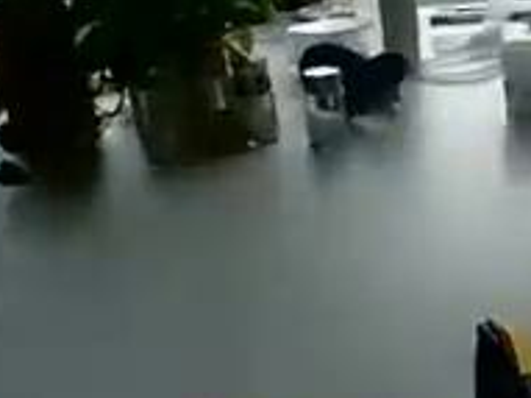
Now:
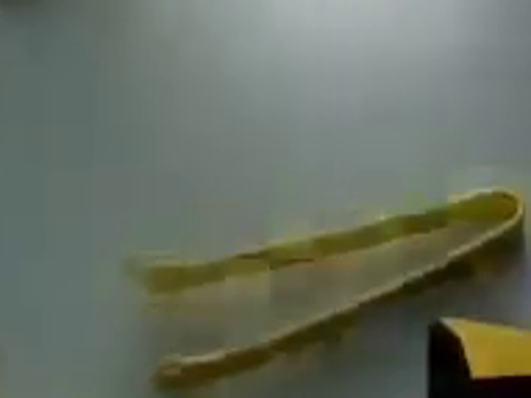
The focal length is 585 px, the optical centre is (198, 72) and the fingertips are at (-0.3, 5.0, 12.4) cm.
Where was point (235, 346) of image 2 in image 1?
out of view
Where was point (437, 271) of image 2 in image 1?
out of view
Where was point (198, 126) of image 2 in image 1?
[293, 330]
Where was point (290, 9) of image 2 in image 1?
[396, 256]
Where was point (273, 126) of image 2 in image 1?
[351, 343]
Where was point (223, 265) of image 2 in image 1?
out of view
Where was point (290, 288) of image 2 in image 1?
out of view
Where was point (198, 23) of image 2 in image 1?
[325, 250]
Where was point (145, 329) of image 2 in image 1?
out of view
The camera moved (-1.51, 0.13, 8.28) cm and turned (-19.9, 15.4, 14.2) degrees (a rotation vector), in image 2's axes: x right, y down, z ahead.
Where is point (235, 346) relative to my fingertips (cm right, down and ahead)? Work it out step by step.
Same point in image 1: out of view, so can't triangulate
Depth by eye ≈ 18.5 cm
Right of the camera ≈ 1.3 cm
Down from the camera ≈ 9.4 cm
From the fingertips = (right, down, depth) − fingertips = (1.3, 9.4, 18.5) − (-0.3, 5.0, 12.4) = (1.6, 4.4, 6.1) cm
Between the fingers? no
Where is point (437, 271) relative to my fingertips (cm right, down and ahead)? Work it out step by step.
Same point in image 1: out of view, so can't triangulate
Depth by eye ≈ 17.7 cm
Right of the camera ≈ 8.1 cm
Down from the camera ≈ 6.7 cm
From the fingertips = (right, down, depth) − fingertips = (8.1, 6.7, 17.7) − (-0.3, 5.0, 12.4) = (8.4, 1.7, 5.3) cm
Between the fingers? no
